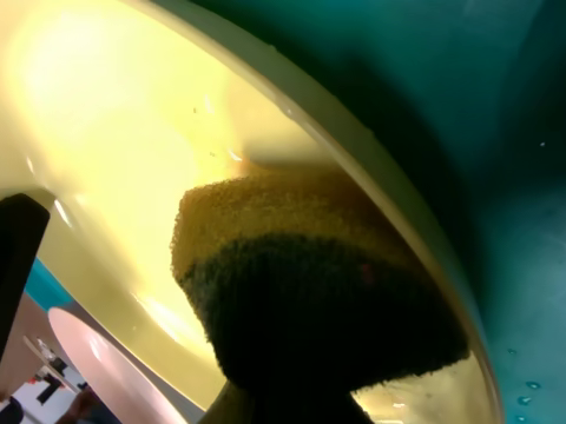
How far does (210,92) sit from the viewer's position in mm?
85

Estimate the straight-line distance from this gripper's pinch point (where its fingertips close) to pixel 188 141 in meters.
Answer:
0.059

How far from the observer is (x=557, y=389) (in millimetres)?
92

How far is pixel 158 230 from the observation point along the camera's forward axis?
141mm

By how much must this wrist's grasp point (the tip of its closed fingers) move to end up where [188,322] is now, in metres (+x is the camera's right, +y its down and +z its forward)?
(-0.046, 0.018, 0.089)

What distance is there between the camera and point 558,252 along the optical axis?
71mm

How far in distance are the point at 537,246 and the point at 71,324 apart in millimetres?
292

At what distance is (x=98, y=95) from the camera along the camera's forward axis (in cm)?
10.8

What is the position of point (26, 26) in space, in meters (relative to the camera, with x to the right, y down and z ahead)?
(-0.070, -0.050, 0.103)

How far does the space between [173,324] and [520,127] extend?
175 millimetres

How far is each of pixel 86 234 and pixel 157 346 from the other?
0.067 meters

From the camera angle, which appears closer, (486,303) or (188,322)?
(486,303)

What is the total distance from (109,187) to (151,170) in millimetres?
31

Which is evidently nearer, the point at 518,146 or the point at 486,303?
the point at 518,146

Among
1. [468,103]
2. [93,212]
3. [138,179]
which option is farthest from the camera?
[93,212]

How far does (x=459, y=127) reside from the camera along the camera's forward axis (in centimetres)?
6.5

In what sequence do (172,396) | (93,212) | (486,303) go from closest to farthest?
(486,303) → (93,212) → (172,396)

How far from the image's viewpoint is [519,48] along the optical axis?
0.181ft

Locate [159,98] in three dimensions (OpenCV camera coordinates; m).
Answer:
(-0.031, -0.028, 0.095)

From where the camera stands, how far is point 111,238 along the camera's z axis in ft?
0.545

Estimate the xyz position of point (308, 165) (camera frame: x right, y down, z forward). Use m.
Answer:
(0.005, -0.010, 0.083)

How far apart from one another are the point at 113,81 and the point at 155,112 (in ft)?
0.047

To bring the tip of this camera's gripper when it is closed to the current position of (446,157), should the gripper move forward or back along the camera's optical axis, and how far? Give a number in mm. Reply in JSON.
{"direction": "back", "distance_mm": 26}

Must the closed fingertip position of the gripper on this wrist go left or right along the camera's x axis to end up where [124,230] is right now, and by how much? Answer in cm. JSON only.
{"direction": "left", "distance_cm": 6.5}

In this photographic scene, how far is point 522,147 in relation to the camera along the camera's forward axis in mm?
63

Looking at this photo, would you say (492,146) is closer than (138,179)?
Yes
